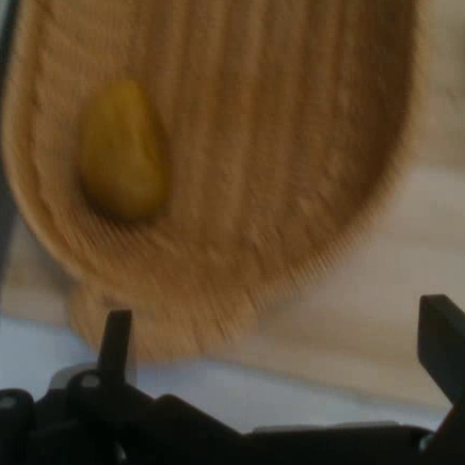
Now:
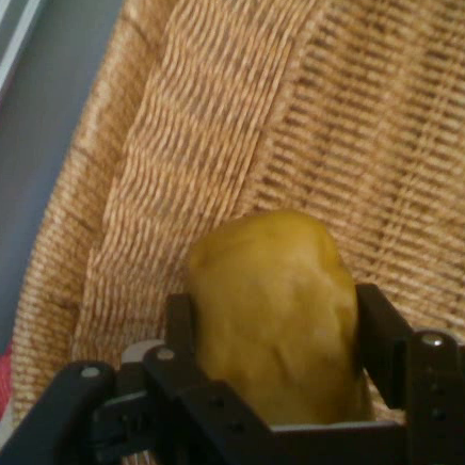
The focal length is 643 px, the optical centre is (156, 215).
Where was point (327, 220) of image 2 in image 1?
[158, 80]
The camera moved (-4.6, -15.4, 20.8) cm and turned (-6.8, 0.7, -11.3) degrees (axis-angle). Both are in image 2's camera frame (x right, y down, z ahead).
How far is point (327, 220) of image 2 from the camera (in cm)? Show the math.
Same point in image 1: (158, 80)
Lens distortion: small
With the camera's turn undone = (158, 80) rotated by (6.8, -0.7, 11.3) degrees = (185, 1)
Disparity in y = 1 - 220 = -219 px
Pixels from centre = 1 - 215 = -214 px
Depth = (focal length · move down - pixels from centre · move ahead) / disparity = (643 · (-15.4) - (-214) · 20.8) / (-219) = (-9902.2 - (-4451.2)) / (-219) = -5451 / (-219) = 24.9 cm
